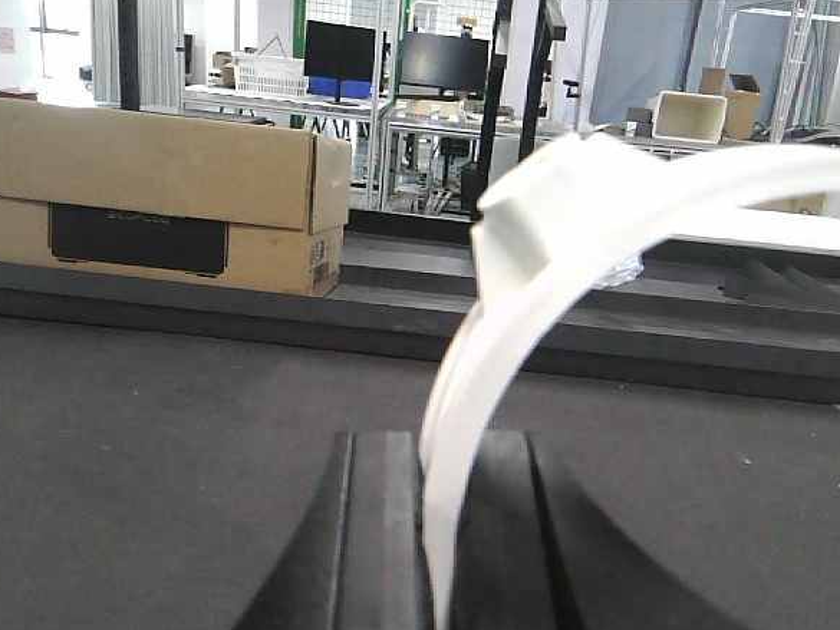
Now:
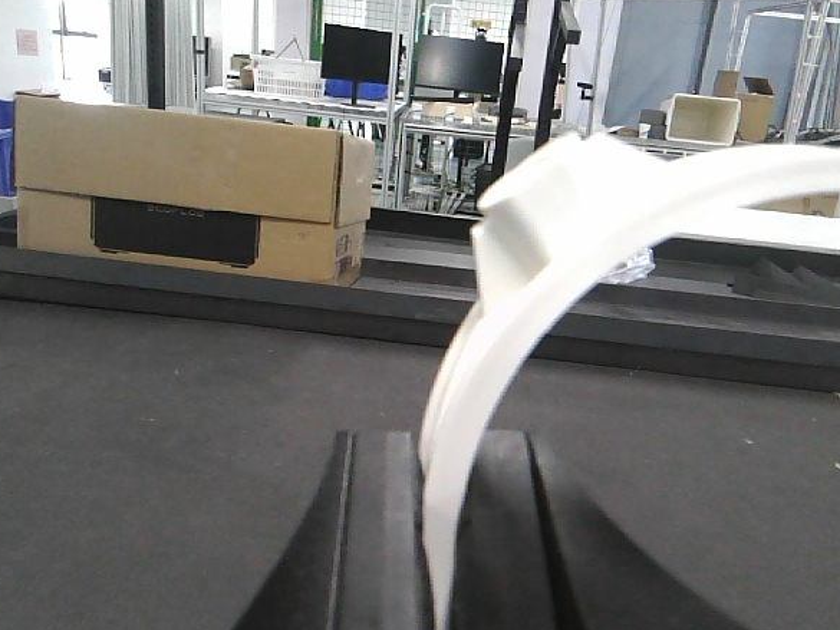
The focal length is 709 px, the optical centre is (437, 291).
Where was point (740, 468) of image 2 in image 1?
[738, 490]
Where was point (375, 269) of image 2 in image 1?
[354, 275]
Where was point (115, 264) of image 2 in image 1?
[73, 275]
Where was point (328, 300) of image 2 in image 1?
[301, 311]
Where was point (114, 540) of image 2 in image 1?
[55, 587]
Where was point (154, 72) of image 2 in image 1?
[126, 70]
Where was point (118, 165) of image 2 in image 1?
[76, 169]
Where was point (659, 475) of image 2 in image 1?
[653, 500]
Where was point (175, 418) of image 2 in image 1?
[133, 443]
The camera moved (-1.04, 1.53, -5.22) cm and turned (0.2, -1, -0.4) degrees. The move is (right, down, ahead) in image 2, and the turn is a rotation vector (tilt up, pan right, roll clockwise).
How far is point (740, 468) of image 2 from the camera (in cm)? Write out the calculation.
Same point in image 1: (738, 490)
Lens distortion: small
Corrected for the turn = (738, 490) rotated by (-0.2, 1, 0.4) degrees = (752, 496)
Shift in y = 496 - 468 = 28 px
Pixels from centre = 496 - 291 = 205 px
Depth = (focal length * move down - pixels from centre * move ahead) / shift = (709 * 1.53 - 205 * (-5.22)) / 28 = (1084.77 - (-1070.1)) / 28 = 2154.87 / 28 = 77.0 cm
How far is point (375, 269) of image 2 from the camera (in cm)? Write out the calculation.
Same point in image 1: (354, 275)
Lens distortion: small
Corrected for the turn = (354, 275) rotated by (-0.2, 1, 0.4) degrees = (367, 277)
Shift in x = 367 - 375 = -8 px, too small to triangulate
Depth ≈ 126.0 cm
